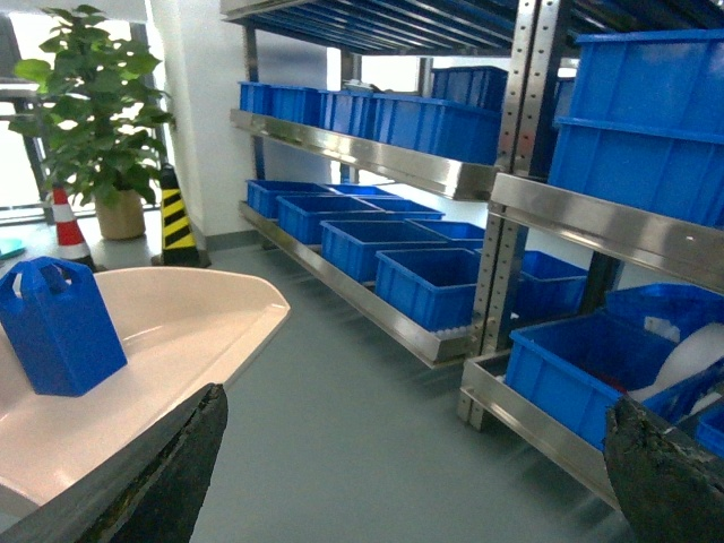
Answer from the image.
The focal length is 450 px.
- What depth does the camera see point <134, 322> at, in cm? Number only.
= 36.4
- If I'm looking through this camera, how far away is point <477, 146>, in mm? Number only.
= 1358
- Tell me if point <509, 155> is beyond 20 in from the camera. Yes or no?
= yes
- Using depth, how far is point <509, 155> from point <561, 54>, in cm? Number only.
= 26.3
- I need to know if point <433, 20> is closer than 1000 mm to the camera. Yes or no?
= no
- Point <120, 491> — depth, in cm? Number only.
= 6.7
